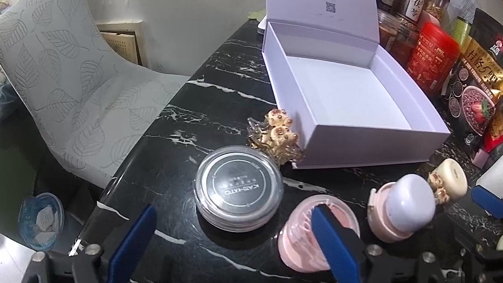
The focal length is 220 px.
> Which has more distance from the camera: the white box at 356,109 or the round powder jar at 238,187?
The white box
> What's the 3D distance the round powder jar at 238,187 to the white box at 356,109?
0.21 m
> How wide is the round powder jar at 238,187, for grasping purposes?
0.06 m
